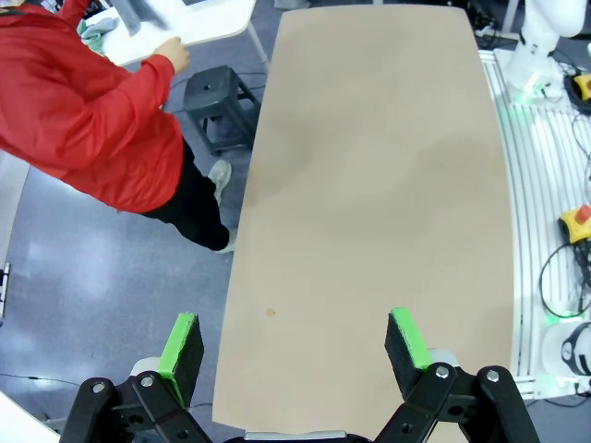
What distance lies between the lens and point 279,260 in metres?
0.702

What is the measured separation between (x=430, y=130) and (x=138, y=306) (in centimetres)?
175.5

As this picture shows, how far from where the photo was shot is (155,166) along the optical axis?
32.97 inches

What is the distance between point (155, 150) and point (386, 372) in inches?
30.18

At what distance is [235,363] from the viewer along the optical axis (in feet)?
2.149

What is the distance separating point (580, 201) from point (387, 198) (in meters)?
0.608

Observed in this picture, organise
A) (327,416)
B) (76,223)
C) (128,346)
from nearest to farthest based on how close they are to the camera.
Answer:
(327,416) < (128,346) < (76,223)

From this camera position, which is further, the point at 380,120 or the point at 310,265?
the point at 380,120

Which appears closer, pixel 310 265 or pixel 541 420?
pixel 310 265

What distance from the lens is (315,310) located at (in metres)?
0.652

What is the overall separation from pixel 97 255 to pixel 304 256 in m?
1.845

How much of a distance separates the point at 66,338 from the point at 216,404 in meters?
1.879

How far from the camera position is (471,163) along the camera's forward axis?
665 millimetres

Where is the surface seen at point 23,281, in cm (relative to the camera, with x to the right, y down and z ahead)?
(-225.8, 45.3, 211.5)

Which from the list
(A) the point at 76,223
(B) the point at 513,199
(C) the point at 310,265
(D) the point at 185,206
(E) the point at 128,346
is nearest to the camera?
(C) the point at 310,265

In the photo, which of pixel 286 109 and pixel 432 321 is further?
pixel 286 109

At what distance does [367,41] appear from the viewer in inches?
32.96

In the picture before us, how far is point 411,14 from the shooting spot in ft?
2.752

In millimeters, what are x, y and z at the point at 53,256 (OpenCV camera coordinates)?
(-1839, 217, 2086)

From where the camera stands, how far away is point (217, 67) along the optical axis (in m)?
1.605

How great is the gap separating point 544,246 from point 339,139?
60.0 centimetres

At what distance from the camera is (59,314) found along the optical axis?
6.270 ft

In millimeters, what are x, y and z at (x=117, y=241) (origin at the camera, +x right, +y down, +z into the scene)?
(-1133, 88, 1950)
